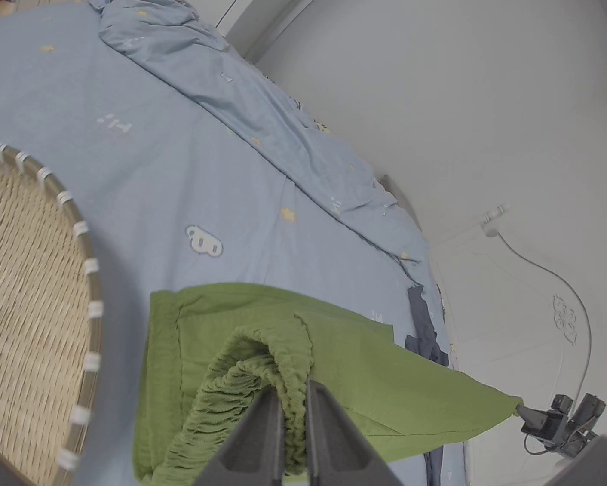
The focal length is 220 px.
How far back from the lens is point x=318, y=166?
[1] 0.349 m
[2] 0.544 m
2
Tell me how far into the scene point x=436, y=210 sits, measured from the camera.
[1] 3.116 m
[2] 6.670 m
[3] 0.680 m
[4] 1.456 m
4
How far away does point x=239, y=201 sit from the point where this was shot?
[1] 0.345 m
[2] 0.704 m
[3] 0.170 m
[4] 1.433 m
1
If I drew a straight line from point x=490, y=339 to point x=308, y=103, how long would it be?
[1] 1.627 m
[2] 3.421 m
1
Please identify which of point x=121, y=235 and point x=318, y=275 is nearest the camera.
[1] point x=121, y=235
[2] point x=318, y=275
1
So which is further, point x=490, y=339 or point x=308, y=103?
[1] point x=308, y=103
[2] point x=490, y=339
1
